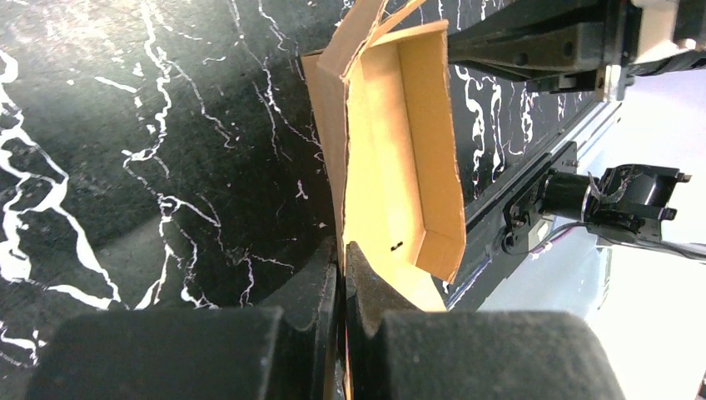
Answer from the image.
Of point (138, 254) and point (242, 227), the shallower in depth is point (138, 254).
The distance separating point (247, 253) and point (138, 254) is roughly 2.6 inches.
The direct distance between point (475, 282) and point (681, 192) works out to 9.5 inches.
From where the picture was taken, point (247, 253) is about 9.7 inches away.
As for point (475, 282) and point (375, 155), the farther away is point (475, 282).
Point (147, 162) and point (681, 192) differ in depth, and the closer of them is point (147, 162).
